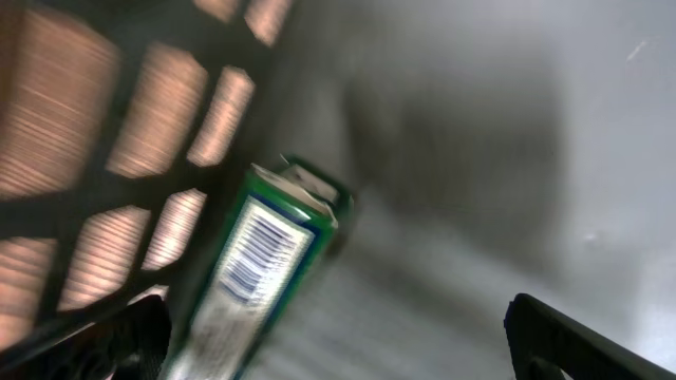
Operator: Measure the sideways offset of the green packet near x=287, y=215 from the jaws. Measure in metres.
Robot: left by 0.012m
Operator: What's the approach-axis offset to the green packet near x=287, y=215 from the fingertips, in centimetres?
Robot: approx. 0.6cm
